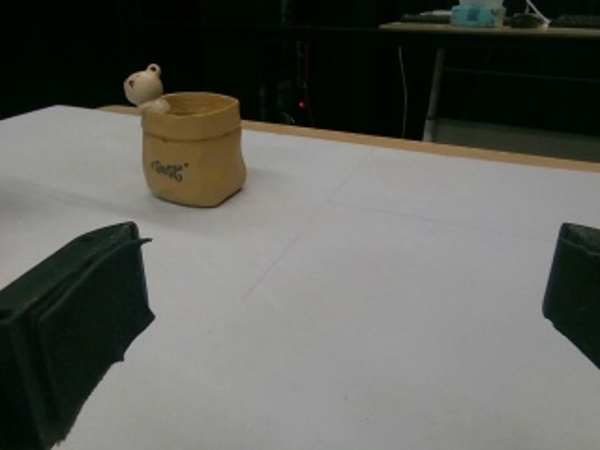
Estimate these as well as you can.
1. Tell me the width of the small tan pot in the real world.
Best guess: 7.7 centimeters.
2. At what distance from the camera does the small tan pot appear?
It's roughly 31.0 centimeters from the lens.
